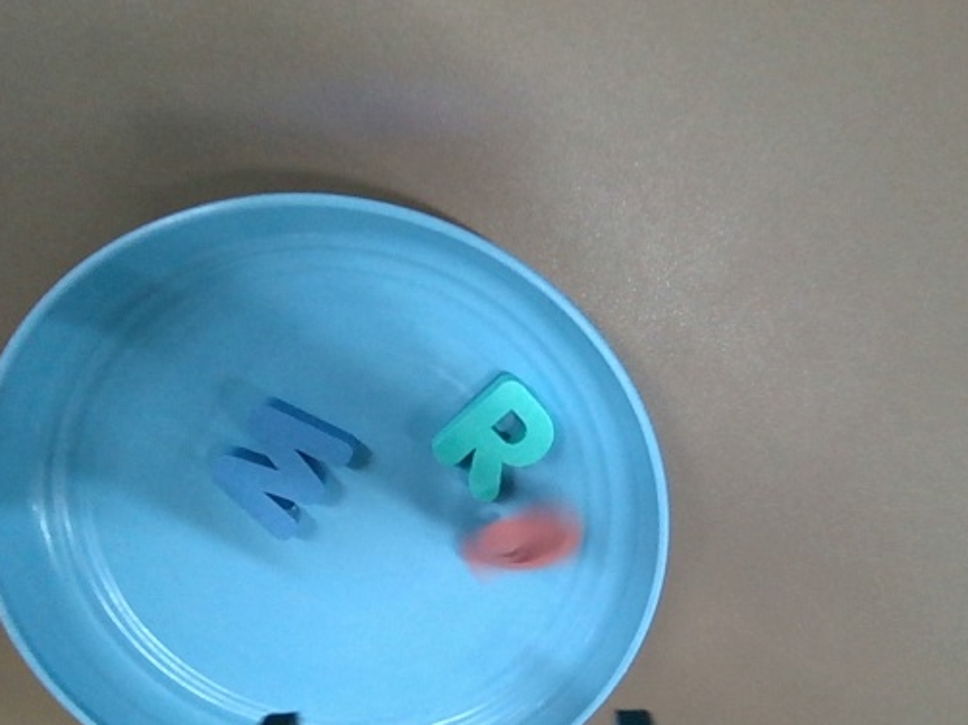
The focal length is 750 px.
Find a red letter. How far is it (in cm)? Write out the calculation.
Location: (525, 540)
Endpoints: (469, 538), (581, 538)
Size in the image = 581 - 469 = 112 px
Physical size ≈ 3.5 cm
Distance from the camera = focal length · physical size / size in the image = 750 · 3.5 / 112 = 23.4 cm
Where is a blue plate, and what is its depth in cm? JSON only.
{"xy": [81, 637], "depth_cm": 22.9}
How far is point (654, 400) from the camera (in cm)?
23.1
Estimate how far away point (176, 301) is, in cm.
20.1
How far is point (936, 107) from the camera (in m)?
0.21
